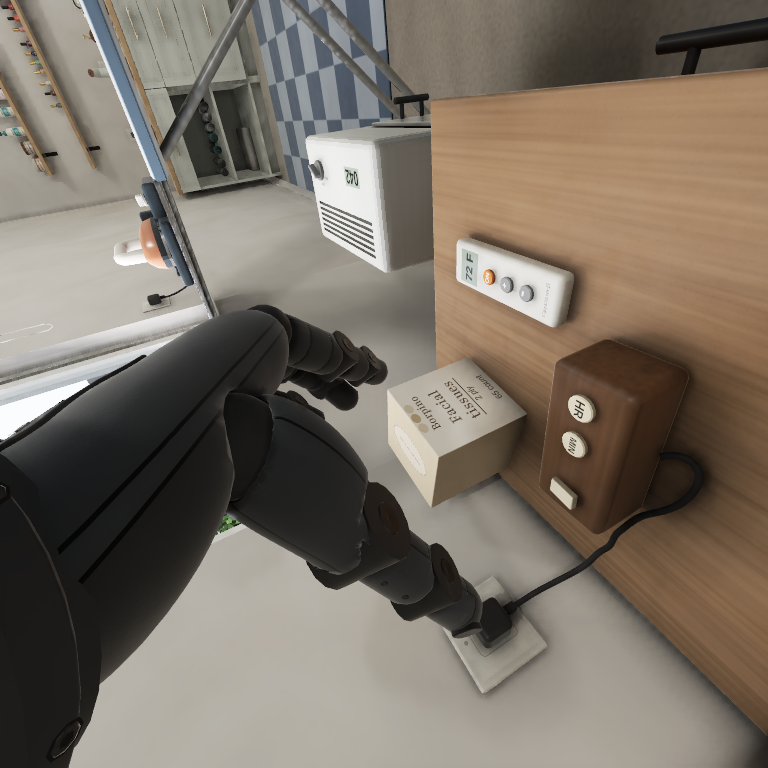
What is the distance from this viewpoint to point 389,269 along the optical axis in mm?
669

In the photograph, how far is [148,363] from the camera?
0.269 feet

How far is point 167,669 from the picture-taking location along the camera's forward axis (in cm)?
41.7

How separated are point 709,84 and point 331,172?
0.623 metres

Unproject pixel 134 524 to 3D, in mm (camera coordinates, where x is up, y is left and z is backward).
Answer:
(-20, 36, -55)

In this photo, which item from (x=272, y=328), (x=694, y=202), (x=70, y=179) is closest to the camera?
(x=272, y=328)

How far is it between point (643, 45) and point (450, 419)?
2.598ft

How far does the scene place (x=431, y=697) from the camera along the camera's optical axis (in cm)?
37.5

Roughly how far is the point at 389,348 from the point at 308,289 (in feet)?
1.558

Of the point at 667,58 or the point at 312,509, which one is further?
the point at 667,58

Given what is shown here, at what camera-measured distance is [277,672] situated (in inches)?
15.94

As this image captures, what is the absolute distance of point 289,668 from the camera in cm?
40.7

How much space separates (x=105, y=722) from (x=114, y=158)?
381.0cm

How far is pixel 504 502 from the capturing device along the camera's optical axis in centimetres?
54.0

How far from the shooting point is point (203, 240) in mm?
1864

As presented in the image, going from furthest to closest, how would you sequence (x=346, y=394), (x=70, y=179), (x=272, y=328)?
1. (x=70, y=179)
2. (x=346, y=394)
3. (x=272, y=328)

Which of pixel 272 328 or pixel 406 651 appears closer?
pixel 272 328

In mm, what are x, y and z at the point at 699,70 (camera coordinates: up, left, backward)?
(516, -519, -638)

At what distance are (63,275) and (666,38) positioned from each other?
81.37 inches

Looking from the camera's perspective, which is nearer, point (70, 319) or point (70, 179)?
point (70, 319)

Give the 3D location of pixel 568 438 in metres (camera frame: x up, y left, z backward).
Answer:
(-0.044, -0.147, -0.310)

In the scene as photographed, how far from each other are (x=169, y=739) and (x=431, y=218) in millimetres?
739

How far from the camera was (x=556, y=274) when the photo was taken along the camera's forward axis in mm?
328
